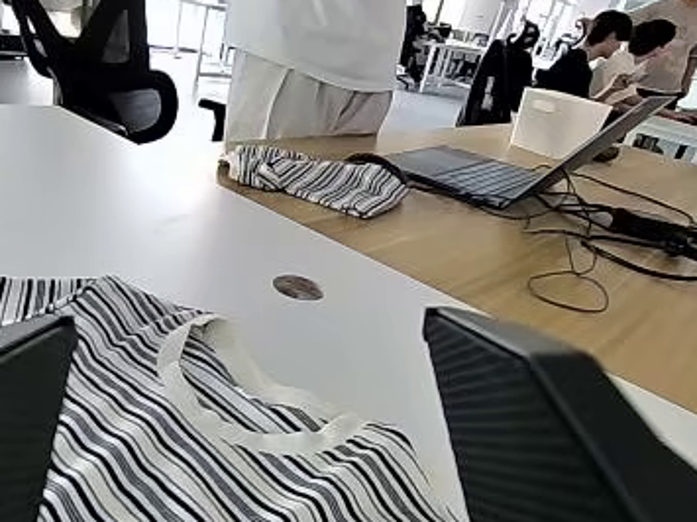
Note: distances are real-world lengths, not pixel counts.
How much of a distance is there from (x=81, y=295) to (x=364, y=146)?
0.691m

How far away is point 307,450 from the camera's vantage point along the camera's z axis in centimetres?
31.6

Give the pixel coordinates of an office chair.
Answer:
(93, 0)

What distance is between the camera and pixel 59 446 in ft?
0.914

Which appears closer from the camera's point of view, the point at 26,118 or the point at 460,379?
the point at 460,379

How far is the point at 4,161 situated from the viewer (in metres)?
0.590

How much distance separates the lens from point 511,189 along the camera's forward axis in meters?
0.889

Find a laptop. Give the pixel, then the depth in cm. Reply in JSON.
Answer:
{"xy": [476, 173], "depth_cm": 94.1}

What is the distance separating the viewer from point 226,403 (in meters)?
0.335

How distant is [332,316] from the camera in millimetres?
456

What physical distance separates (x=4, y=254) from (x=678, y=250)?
776 millimetres

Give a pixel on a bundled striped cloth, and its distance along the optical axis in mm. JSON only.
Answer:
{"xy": [319, 181], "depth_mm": 730}

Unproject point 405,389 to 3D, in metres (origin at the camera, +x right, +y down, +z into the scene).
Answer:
(0.036, 0.083, 0.392)

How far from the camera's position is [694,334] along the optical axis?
23.39 inches

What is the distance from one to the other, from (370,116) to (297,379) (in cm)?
80.3

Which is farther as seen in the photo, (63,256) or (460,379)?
(63,256)

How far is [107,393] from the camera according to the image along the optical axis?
317 millimetres

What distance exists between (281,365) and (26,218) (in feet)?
0.915

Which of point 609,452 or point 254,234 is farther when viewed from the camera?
point 254,234

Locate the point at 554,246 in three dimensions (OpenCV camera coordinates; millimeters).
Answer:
(239, -17, 735)
